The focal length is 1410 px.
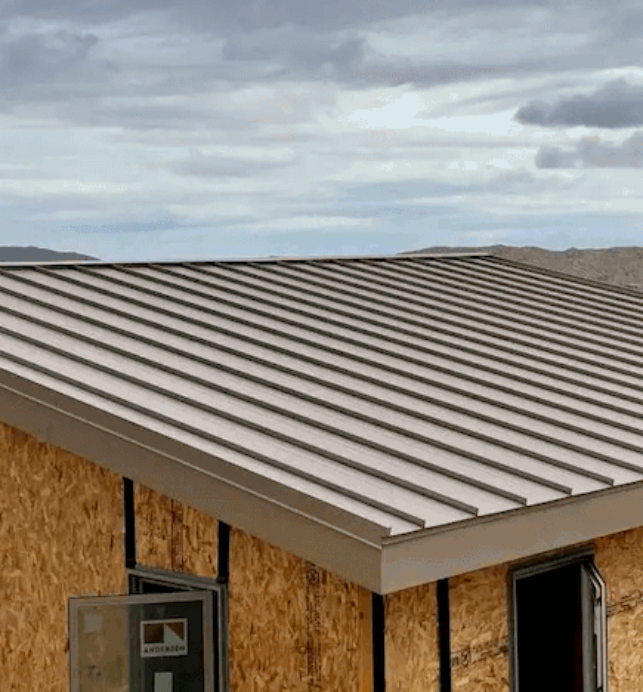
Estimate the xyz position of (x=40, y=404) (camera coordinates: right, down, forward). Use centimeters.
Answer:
(-165, 35, 838)

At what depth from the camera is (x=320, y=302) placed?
12586 mm

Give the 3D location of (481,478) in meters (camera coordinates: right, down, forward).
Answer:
(0.88, 0.73, 7.74)

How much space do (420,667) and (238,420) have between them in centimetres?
181

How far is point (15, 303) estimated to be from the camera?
35.6 ft

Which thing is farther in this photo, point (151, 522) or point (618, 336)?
point (618, 336)

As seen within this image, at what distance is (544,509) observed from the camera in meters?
7.54

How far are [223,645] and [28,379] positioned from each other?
6.53 ft

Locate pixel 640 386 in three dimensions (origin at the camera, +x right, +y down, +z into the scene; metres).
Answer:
(2.51, 0.32, 11.02)

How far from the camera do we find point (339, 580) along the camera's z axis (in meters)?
7.30

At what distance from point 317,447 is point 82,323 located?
126 inches

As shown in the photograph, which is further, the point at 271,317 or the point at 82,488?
the point at 271,317

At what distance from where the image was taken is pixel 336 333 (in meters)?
11.3

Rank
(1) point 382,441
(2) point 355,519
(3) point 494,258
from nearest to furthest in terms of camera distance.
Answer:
(2) point 355,519, (1) point 382,441, (3) point 494,258

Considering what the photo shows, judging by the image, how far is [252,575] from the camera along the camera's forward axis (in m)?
7.74

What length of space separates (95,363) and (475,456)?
2.65 metres

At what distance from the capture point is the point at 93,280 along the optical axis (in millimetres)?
12267

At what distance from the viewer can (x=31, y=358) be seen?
912cm

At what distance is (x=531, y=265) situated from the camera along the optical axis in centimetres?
1742

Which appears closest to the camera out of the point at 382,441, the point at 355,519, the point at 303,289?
the point at 355,519

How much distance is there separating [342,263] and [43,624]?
6668 millimetres

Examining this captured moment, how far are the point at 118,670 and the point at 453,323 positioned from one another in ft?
17.3
